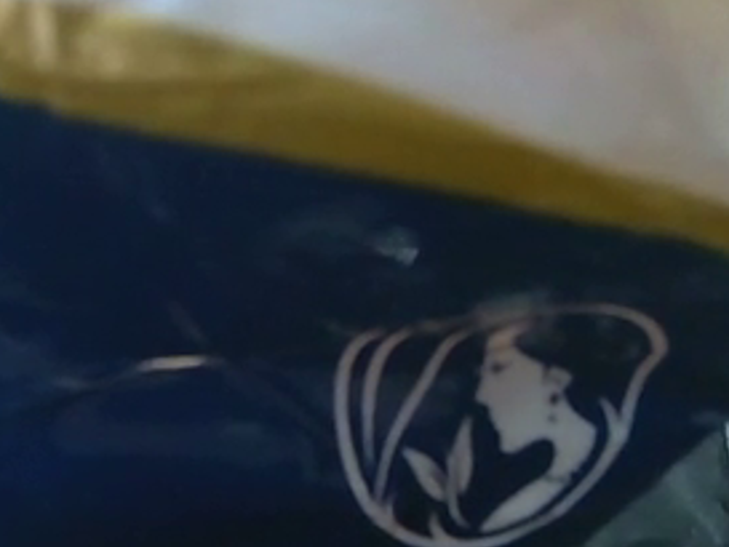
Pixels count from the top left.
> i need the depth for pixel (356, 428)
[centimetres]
5.3 cm.
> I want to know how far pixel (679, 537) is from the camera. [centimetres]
25.9 cm.
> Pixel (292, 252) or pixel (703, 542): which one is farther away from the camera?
Pixel (703, 542).
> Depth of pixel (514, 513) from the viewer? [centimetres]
5.8 cm.
